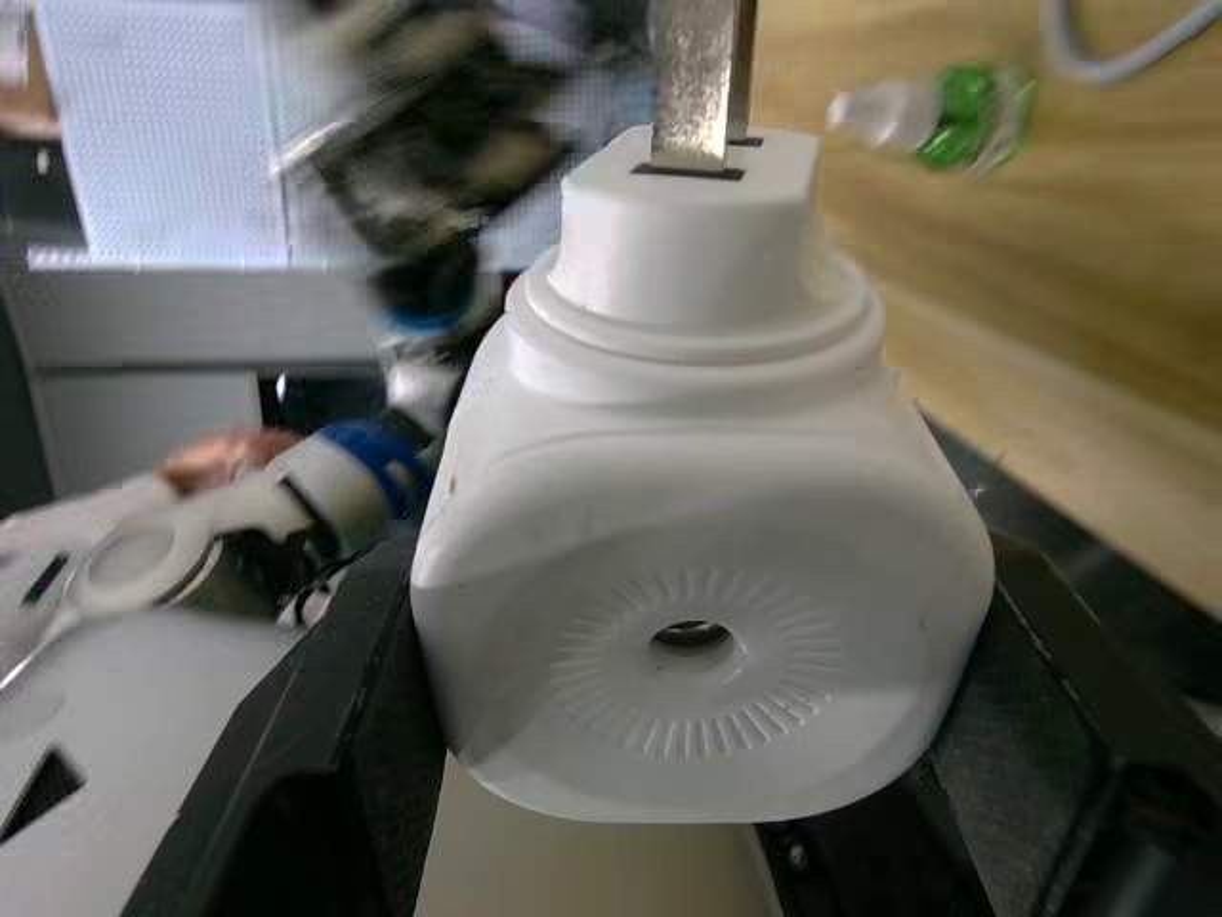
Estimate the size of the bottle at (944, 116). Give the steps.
Actual span ≈ 8.4 cm
Opposite edges: (827, 116), (1028, 116)
Span in the image = 1028 - 827 = 201 px
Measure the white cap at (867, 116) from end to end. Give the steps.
Actual span ≈ 4.7 cm
Opposite edges: (827, 116), (938, 116)
Span in the image = 938 - 827 = 111 px
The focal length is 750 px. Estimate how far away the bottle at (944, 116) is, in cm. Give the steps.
Distance = focal length · actual span / span in the image = 750 · 8.4 / 201 = 31.3 cm
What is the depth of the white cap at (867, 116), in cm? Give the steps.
Distance = focal length · actual span / span in the image = 750 · 4.7 / 111 = 31.8 cm
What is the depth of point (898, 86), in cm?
31.6
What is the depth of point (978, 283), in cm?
34.8
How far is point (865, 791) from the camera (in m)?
0.086
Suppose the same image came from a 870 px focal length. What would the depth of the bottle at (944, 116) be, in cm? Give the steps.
Distance = focal length · actual span / span in the image = 870 · 8.4 / 201 = 36.4 cm
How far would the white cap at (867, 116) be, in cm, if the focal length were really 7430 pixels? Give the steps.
Distance = focal length · actual span / span in the image = 7430 · 4.7 / 111 = 314.6 cm
